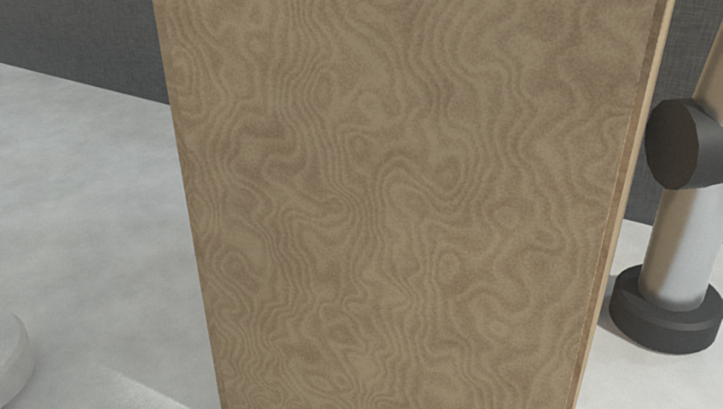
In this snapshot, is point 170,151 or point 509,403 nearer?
point 509,403

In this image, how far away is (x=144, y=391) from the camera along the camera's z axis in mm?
552

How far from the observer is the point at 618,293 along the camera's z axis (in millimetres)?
603

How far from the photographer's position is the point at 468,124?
1.005 feet

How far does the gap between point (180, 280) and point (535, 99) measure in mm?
478

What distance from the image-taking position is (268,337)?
445 mm

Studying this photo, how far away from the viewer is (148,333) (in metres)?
0.610

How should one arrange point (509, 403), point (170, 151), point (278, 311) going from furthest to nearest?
point (170, 151)
point (278, 311)
point (509, 403)

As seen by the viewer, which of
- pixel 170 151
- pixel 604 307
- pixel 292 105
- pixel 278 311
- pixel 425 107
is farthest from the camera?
pixel 170 151

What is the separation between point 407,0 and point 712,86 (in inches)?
11.72

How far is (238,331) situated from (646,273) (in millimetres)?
356

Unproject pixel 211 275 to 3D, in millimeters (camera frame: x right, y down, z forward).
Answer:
(-97, 46, 439)

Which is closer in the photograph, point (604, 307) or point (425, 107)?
point (425, 107)

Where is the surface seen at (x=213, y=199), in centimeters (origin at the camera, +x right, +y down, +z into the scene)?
(-8.8, -0.3, 40.3)

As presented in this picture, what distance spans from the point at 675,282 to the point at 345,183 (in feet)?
1.153

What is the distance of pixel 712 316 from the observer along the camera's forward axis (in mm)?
573

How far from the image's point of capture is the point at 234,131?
14.53 inches

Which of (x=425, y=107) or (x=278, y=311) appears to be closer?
(x=425, y=107)

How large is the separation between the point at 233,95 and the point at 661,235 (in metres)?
0.384

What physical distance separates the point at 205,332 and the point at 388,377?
252 mm

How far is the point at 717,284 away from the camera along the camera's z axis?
2.181 ft

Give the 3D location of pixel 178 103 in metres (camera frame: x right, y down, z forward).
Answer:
(-0.105, -0.058, 0.388)

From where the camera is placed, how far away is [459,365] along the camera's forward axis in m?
0.383
